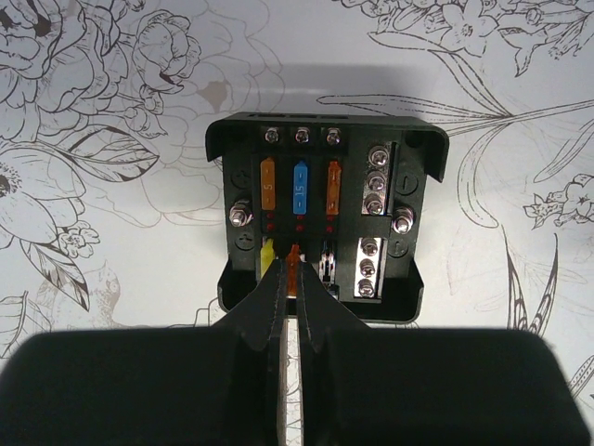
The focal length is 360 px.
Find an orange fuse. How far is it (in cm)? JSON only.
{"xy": [334, 187], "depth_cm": 14.2}
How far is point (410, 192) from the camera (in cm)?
15.3
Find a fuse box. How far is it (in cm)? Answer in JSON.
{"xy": [408, 201], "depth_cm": 15.5}
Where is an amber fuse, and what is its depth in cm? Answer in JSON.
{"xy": [268, 184], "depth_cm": 14.3}
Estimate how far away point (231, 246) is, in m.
0.166
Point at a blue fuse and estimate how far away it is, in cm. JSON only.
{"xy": [299, 189], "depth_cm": 14.1}
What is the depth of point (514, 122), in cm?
15.5
